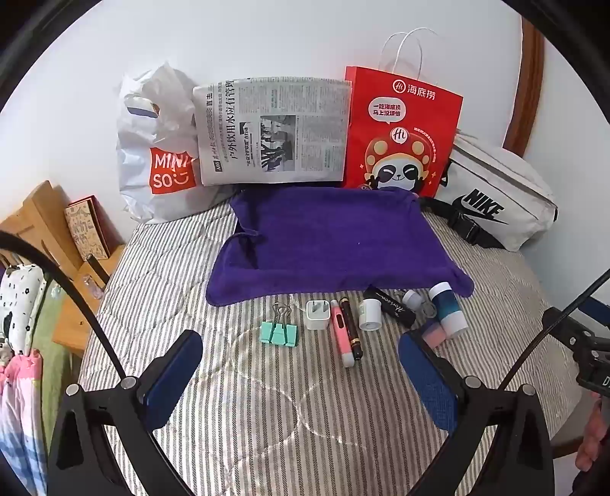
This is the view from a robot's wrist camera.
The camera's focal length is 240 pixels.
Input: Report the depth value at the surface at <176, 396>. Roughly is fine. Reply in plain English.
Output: The surface at <176, 396> sits 75mm from the camera.
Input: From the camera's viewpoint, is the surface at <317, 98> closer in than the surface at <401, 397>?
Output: no
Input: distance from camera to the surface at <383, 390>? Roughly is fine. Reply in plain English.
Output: In this image, the depth of the surface at <383, 390> is roughly 225mm.
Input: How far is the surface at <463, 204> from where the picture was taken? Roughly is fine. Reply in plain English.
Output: The z-distance from the camera to the surface at <463, 204> is 417mm.
